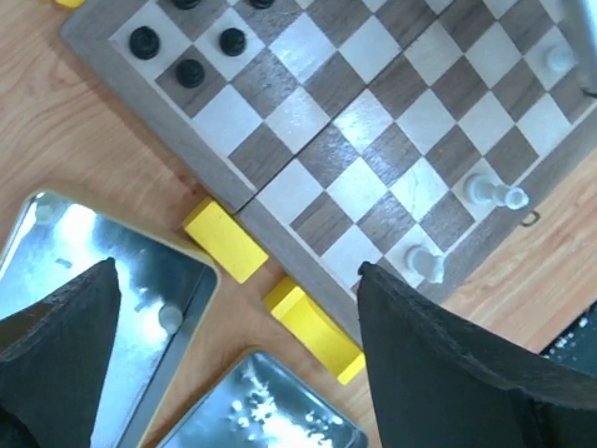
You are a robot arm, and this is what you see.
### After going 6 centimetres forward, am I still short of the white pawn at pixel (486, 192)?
yes

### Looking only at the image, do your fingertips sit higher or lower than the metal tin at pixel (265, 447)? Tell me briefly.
The fingertips are higher in the image.

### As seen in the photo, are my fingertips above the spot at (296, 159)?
No.

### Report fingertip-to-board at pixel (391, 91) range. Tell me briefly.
Around 22.4 centimetres, I'd say.

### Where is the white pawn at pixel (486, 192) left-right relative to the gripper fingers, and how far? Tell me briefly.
I'd say 15.3 centimetres to the right.

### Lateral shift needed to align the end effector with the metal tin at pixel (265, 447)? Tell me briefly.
Maybe 1.7 centimetres to the right.

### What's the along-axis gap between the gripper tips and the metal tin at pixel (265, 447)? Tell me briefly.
I'd say 2.7 centimetres.

